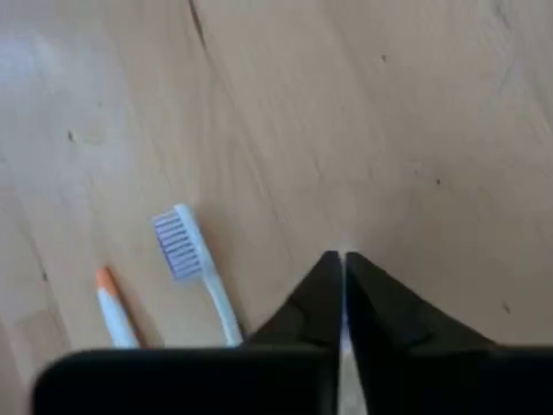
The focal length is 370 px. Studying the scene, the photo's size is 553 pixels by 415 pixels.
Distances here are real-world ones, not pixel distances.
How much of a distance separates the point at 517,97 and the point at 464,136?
1.9 cm

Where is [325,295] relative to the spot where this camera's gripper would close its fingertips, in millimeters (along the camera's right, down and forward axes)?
(-10, 0, -33)

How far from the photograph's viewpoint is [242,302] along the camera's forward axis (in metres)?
0.158

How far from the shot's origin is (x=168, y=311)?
0.175m

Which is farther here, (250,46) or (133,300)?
(133,300)

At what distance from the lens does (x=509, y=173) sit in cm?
11.3

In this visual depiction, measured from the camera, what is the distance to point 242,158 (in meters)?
0.153

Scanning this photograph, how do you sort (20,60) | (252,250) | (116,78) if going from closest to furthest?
(252,250)
(116,78)
(20,60)

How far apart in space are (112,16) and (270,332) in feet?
0.575

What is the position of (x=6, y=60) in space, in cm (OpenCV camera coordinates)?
(-14.4, -7.9, 21.1)

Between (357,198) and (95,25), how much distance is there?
0.491ft

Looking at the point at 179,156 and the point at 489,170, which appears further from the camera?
the point at 179,156

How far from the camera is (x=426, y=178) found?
0.124 metres

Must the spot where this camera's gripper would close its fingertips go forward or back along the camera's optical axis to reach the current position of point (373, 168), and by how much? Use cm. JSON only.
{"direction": "forward", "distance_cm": 2.3}

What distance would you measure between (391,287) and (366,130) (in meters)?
0.070

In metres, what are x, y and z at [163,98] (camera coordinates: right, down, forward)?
(-0.049, -0.048, 0.168)

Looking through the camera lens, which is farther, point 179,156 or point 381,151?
point 179,156

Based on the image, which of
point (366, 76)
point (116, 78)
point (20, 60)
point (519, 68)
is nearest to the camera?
point (519, 68)

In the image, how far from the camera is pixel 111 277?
0.619 feet

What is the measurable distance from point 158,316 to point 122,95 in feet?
0.339

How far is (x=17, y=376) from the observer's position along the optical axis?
0.226 m

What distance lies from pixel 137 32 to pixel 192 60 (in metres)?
0.033

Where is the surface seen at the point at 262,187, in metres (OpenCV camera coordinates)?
(-0.005, -0.008, 0.150)

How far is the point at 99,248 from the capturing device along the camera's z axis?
0.626ft

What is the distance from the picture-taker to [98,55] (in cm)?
18.3

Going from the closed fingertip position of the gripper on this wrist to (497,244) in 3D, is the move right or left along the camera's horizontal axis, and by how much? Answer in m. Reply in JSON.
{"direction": "right", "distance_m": 0.052}

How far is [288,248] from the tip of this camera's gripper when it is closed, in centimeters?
4.2
